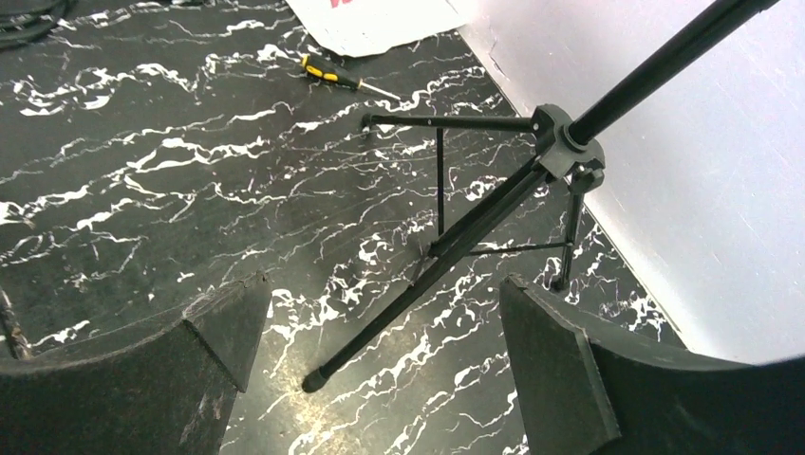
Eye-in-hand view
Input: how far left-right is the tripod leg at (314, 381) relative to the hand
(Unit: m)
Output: Something like 0.079 meters left.
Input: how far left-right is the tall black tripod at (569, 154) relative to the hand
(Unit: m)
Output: Something like 0.131 meters right.
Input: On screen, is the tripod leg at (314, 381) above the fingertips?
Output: No.
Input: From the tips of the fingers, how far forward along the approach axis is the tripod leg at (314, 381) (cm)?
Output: 6.6 centimeters forward.
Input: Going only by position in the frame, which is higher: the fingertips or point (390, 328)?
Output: The fingertips are higher in the frame.
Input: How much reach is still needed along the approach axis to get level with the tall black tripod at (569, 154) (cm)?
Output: I'd say 15.3 centimeters.
